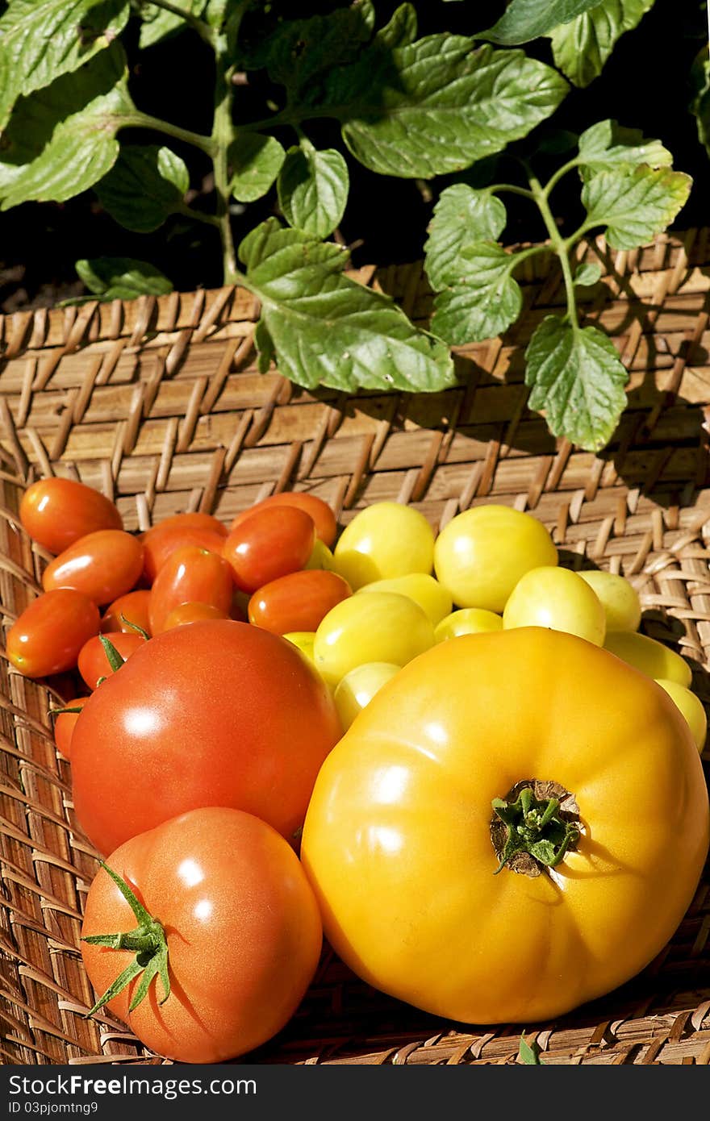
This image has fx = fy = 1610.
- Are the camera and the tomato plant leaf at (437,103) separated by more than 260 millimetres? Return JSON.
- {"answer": true}
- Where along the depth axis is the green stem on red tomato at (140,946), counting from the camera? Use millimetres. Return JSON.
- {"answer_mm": 364}
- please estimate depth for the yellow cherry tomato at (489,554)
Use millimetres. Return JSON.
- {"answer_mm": 482}
